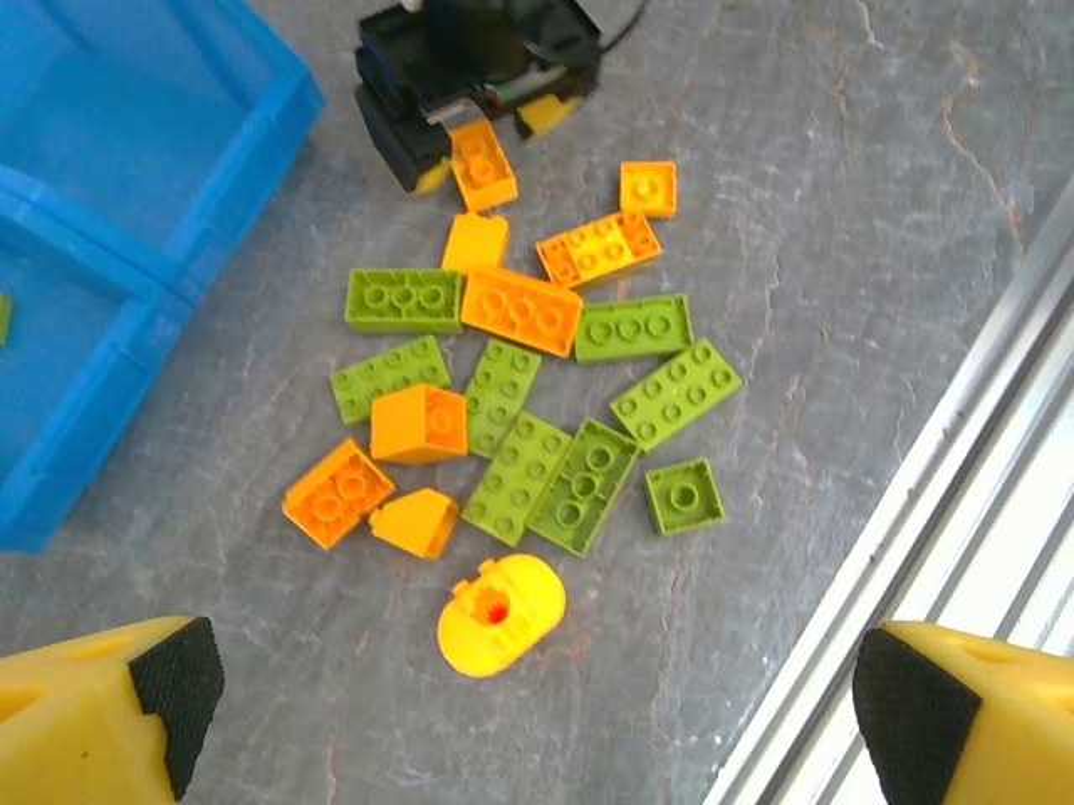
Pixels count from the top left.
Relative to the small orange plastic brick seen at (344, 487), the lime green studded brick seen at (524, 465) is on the right in the image.
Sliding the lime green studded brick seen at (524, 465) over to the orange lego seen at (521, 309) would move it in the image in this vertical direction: up.
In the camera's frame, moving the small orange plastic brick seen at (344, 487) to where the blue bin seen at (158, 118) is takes 15.5 cm to the left, 23.7 cm up and 10.0 cm forward.
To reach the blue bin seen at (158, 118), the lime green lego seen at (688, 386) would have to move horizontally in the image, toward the left.
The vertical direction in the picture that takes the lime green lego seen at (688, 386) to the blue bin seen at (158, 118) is up.
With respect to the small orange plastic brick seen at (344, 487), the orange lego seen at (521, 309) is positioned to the right in the frame.
